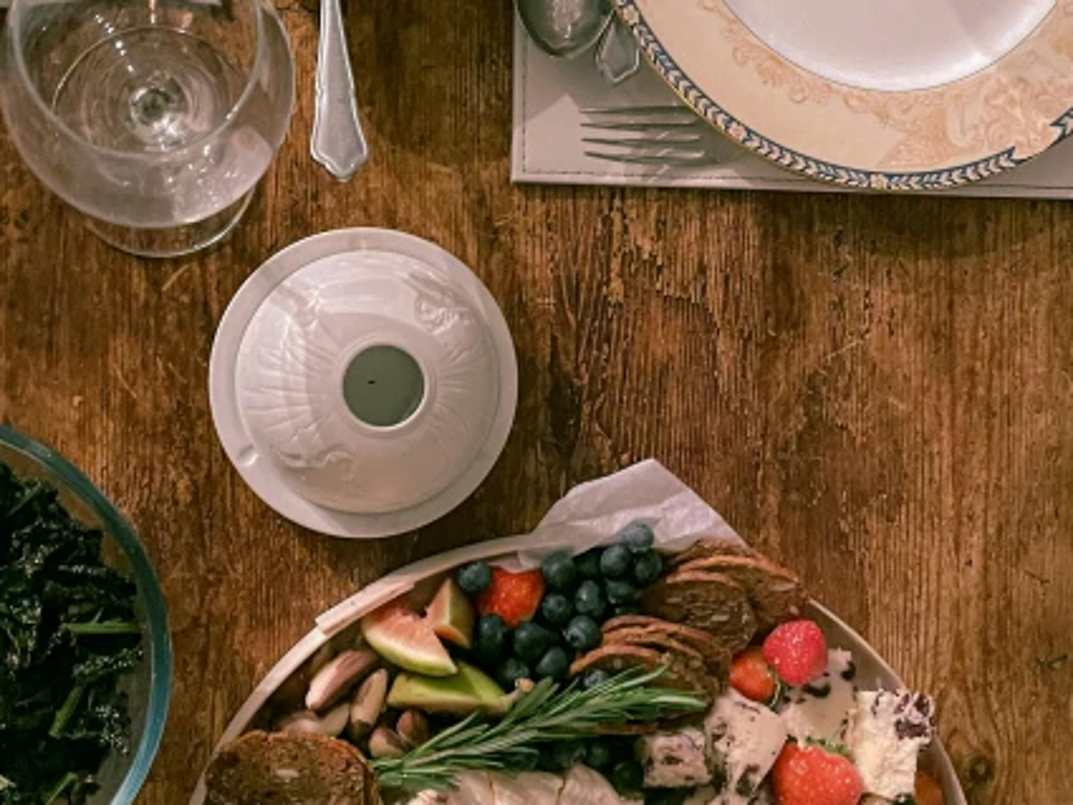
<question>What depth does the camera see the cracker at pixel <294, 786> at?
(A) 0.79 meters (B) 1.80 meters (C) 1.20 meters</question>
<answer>A</answer>
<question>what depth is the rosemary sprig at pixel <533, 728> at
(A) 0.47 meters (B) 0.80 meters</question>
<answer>B</answer>
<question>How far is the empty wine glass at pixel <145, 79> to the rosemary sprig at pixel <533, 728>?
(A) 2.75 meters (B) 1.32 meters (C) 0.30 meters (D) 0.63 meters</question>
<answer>C</answer>
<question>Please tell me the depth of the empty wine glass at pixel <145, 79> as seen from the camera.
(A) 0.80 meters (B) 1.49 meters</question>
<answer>A</answer>
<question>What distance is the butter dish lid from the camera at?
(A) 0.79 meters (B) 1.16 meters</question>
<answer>A</answer>
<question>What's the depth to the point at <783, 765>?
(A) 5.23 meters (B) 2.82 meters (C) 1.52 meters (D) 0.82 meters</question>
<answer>D</answer>
